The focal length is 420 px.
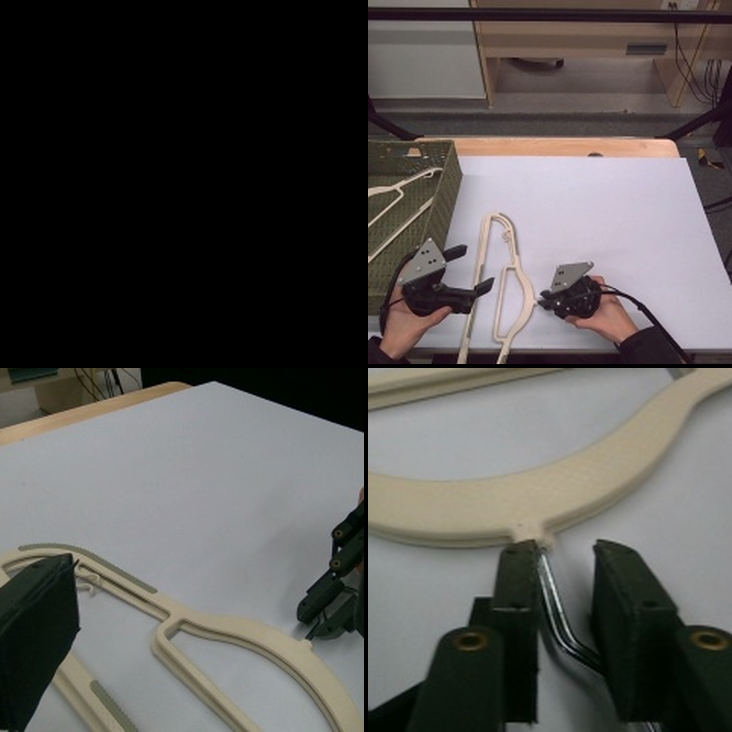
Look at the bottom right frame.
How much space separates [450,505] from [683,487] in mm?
71

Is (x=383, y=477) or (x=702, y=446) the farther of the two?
(x=702, y=446)

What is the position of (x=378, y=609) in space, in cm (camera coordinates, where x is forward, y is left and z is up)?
(10.9, 4.6, -1.6)

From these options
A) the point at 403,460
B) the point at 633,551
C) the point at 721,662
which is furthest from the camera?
the point at 403,460

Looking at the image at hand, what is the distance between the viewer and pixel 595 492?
12.1 centimetres

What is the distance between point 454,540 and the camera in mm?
115

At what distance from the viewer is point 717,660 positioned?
6.4cm

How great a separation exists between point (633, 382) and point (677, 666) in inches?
4.61

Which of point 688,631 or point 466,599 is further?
point 466,599

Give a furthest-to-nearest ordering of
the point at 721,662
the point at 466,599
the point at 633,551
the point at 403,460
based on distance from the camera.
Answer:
the point at 403,460
the point at 466,599
the point at 633,551
the point at 721,662

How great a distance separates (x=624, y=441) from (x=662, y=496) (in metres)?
0.021

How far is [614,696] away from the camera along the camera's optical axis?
0.083 meters

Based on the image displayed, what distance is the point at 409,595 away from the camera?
111 mm

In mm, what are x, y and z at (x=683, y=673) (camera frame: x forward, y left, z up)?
(65, -21, -19)

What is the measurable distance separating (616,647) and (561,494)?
5.4cm

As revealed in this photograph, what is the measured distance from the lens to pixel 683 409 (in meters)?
0.138

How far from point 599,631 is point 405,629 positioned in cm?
5.2

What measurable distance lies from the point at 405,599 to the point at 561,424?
3.06 inches

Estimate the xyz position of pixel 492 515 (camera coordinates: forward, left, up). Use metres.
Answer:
(0.115, 0.016, 0.010)

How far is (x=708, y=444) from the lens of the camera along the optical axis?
13.9cm

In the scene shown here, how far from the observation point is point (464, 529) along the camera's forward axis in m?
0.114

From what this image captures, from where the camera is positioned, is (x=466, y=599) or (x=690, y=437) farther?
(x=690, y=437)

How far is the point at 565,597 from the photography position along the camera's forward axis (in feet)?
0.312
